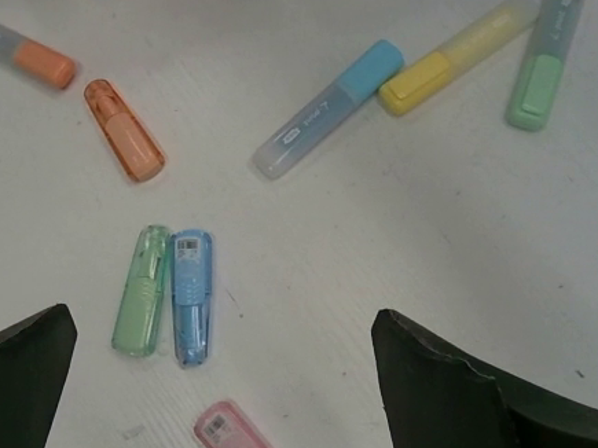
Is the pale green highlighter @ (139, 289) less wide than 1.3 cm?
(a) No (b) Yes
a
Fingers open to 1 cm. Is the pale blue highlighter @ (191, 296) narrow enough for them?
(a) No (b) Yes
a
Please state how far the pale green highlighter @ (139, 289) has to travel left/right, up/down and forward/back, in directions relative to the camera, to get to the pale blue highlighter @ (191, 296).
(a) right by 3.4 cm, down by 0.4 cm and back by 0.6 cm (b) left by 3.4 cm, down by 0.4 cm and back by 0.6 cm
a
